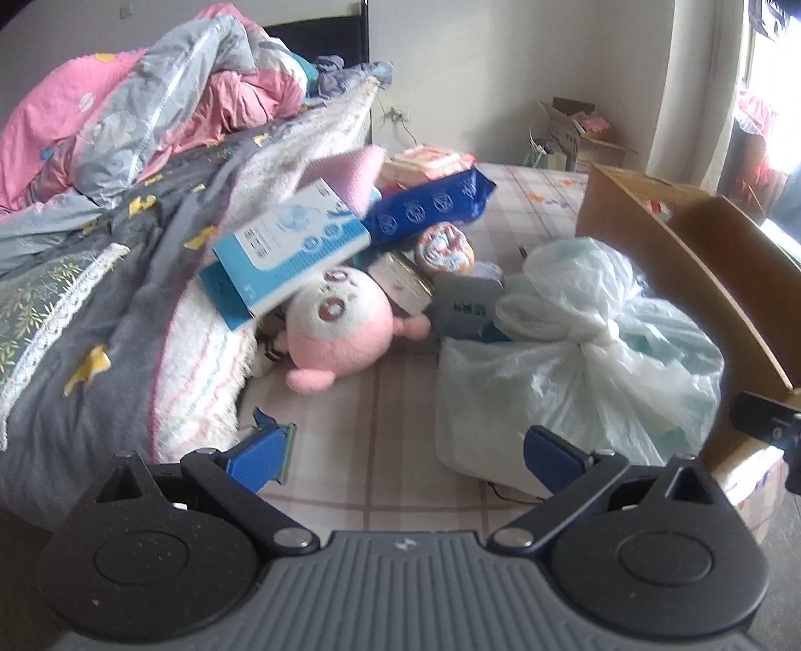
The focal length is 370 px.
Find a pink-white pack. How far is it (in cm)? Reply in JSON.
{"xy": [431, 160], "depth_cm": 54.0}
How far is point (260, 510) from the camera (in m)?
0.067
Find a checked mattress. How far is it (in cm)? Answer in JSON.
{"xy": [381, 401], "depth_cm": 29.7}
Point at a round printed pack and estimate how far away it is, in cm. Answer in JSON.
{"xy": [446, 248], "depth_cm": 30.9}
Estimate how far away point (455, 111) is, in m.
1.743
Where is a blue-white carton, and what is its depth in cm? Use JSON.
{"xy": [291, 246], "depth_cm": 27.4}
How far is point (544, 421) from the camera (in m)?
0.205
